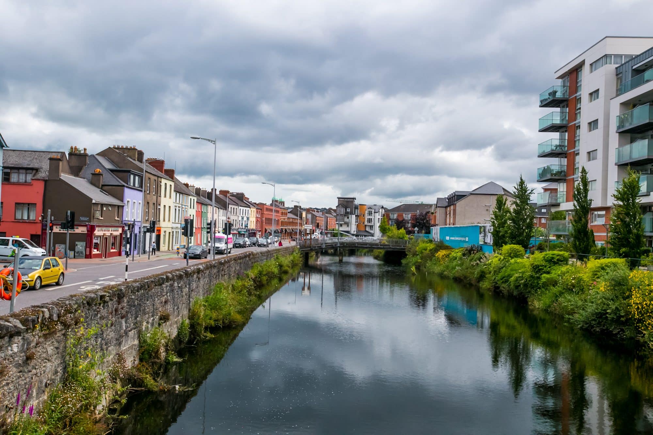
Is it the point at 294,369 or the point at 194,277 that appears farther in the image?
the point at 194,277

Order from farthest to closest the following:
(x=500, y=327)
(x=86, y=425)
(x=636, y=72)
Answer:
(x=636, y=72)
(x=500, y=327)
(x=86, y=425)

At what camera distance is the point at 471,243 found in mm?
51156

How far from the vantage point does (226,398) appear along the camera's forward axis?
13.2 metres

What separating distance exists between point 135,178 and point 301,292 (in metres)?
21.8

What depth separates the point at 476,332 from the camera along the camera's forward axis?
75.2 ft

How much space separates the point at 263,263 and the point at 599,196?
2538cm

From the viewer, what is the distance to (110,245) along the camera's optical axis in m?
41.7

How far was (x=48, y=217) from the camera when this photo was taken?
1006 inches

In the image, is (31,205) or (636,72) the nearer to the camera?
(636,72)

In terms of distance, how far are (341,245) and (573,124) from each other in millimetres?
37128

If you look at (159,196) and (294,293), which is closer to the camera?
(294,293)

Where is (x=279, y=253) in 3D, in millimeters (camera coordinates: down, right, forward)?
(3760, -4870, 52000)

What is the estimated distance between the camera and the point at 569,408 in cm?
1309

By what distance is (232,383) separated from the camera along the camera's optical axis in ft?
47.4

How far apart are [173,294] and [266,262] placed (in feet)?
84.4

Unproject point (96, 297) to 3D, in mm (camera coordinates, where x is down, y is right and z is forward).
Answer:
(1689, -4843, 10445)

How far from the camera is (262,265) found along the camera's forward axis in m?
39.2

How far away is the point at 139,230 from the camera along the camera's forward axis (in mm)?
46094

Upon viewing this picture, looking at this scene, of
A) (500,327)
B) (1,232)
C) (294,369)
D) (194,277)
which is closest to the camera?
(294,369)

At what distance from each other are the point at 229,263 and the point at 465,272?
80.4ft

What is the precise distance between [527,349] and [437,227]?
51124mm

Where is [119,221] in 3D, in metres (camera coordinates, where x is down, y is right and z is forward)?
(0.34, -18.11, 43.56)
